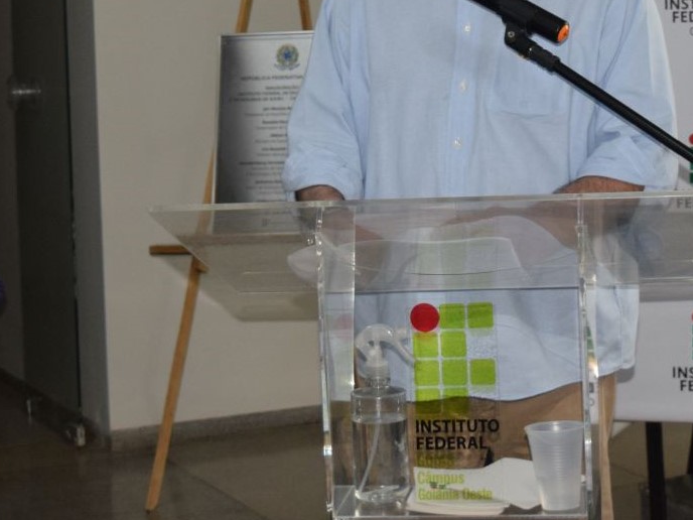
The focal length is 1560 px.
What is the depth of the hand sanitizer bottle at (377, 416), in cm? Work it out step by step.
Endpoints: (376, 324), (384, 508)
True size ≈ 22.9 cm
Apparent size = sqrt((384 - 376)^2 + (508 - 324)^2) = 184 px
Depth = focal length * true size / apparent size = 1560 * 22.9 / 184 = 194.2 cm
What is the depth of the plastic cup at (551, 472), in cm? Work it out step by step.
Endpoints: (554, 421), (554, 512)
True size ≈ 11.3 cm
Apparent size = 512 - 421 = 91 px
Depth = focal length * true size / apparent size = 1560 * 11.3 / 91 = 193.7 cm
